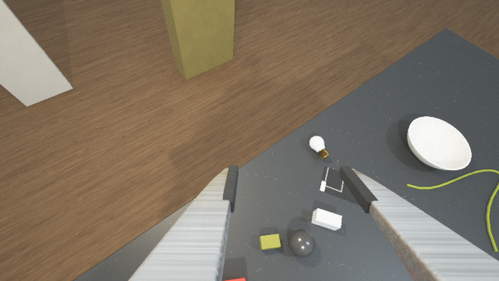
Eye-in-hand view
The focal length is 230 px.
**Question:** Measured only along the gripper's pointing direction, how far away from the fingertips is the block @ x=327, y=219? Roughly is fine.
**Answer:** approx. 197 millimetres

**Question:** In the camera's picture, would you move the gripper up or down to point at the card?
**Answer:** down

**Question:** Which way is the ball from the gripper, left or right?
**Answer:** right

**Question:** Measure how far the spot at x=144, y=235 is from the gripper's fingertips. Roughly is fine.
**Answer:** approx. 340 millimetres

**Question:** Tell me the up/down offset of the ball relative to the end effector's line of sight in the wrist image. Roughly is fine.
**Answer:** 206 millimetres down

